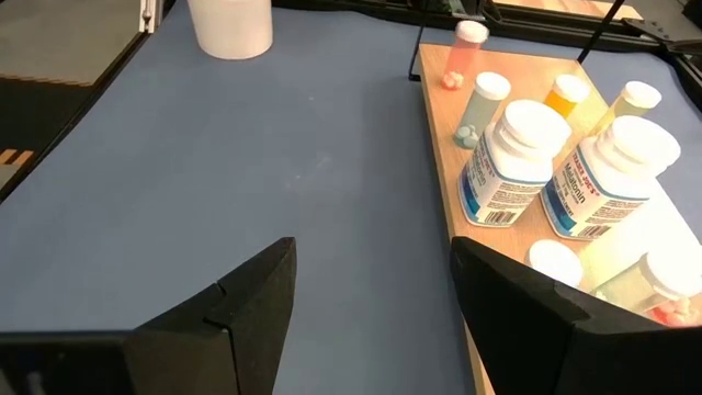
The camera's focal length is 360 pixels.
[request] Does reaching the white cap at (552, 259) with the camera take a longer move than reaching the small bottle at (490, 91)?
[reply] No
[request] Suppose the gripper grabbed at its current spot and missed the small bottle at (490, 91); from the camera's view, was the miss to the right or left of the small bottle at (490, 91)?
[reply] Left
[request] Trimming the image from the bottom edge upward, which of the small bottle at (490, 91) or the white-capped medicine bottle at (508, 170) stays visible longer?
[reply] The small bottle
